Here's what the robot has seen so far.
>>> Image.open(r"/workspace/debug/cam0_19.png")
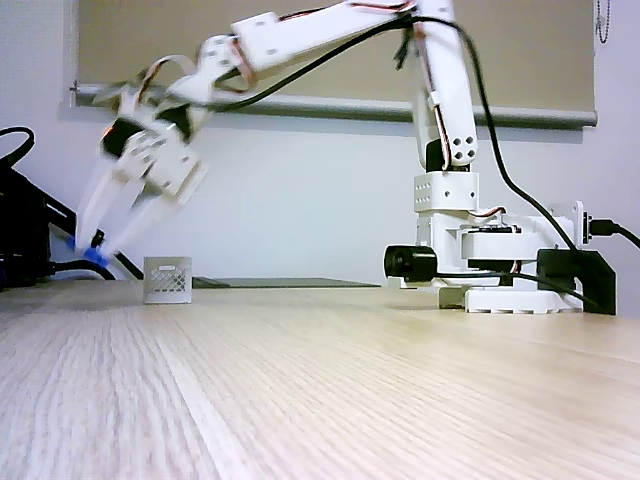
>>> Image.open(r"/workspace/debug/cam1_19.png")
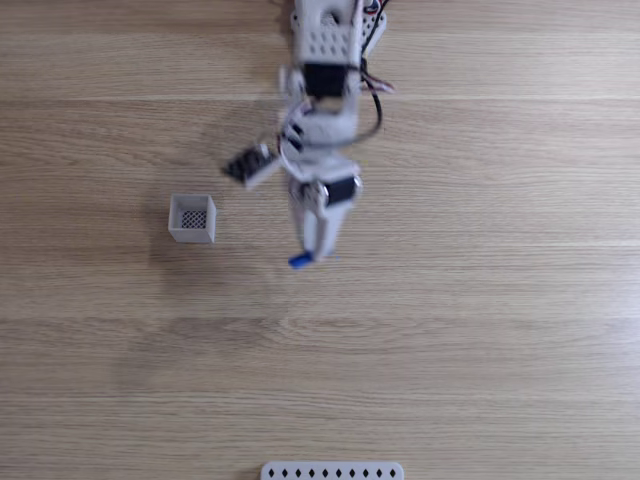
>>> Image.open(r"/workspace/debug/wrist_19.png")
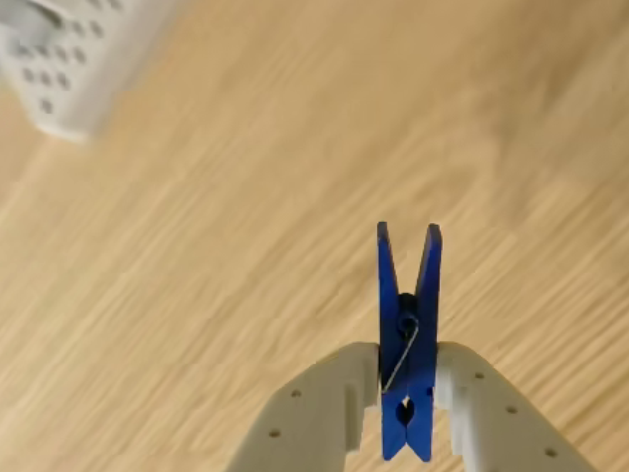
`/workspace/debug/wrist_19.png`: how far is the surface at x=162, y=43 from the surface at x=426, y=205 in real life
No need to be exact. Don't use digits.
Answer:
fifteen centimetres
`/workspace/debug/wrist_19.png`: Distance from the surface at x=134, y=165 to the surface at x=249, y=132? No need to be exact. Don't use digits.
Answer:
seven centimetres
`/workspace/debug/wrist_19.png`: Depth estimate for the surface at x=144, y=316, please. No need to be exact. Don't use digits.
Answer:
twenty-eight centimetres
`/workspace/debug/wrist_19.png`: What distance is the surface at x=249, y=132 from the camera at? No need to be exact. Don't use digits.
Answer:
twenty-six centimetres
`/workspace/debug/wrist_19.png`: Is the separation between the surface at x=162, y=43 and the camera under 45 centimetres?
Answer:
yes
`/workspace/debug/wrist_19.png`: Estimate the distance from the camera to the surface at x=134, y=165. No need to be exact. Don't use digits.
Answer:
twenty-nine centimetres
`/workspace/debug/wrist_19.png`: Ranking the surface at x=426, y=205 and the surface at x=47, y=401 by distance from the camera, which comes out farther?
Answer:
the surface at x=47, y=401
